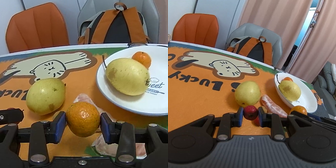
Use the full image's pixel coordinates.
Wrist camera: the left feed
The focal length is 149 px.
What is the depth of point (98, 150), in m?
0.186
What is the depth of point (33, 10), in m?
1.038
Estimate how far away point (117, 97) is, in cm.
24.8
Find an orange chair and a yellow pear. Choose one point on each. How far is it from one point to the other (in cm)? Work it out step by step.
Orange chair: pixel (38, 27), depth ≈ 105.5 cm
Yellow pear: pixel (127, 76), depth ≈ 22.3 cm
Offset in the image plane ≈ 56.2 cm
Depth offset = 105.5 - 22.3 = 83.2 cm
Distance = sqrt(offset in the image plane^2 + depth offset^2) = sqrt(56.2^2 + 83.2^2) = 100.4 cm
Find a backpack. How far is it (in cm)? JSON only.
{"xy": [118, 27], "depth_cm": 65.3}
